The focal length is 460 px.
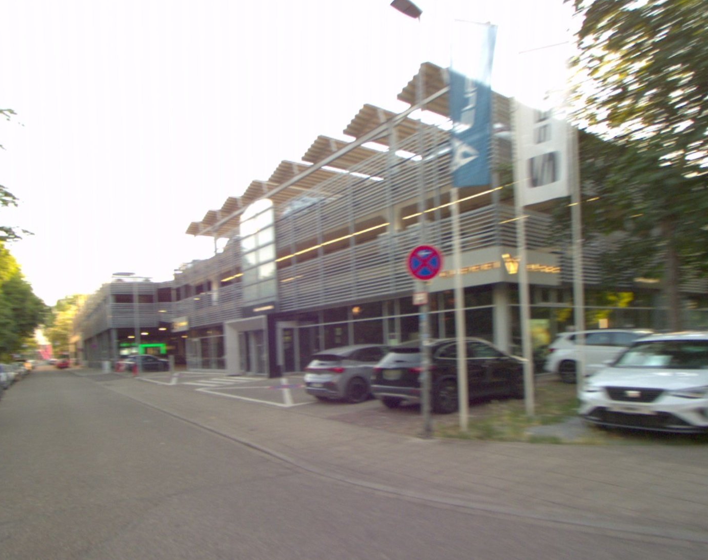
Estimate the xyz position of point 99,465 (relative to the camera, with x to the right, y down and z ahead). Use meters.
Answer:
(-4.09, 2.91, 6.53)

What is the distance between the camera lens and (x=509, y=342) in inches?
599

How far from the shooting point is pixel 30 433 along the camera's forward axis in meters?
9.54

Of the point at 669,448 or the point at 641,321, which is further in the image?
the point at 641,321

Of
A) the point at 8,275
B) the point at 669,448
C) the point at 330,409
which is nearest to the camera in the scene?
the point at 669,448

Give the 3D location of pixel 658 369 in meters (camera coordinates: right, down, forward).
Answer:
(4.57, 1.43, 7.78)

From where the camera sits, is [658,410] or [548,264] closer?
[658,410]

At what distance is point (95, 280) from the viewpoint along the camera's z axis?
52411 mm

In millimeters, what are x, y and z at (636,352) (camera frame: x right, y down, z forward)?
(4645, 1295, 8519)

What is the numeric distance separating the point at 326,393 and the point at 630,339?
877cm

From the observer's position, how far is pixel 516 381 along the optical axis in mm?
11538

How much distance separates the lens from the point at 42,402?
1684 centimetres

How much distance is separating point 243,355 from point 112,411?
473 inches

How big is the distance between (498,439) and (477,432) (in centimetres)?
39

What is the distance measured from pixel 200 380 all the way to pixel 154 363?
18.0 meters

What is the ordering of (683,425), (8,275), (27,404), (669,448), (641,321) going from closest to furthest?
1. (683,425)
2. (669,448)
3. (27,404)
4. (641,321)
5. (8,275)

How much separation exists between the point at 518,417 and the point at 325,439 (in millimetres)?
4040

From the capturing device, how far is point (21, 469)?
6.28 m

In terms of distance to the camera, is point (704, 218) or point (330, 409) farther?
point (330, 409)

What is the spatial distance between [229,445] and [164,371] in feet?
101

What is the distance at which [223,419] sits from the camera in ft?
37.3

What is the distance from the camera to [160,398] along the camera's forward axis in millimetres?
17230

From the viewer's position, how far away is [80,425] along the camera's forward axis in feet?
34.8
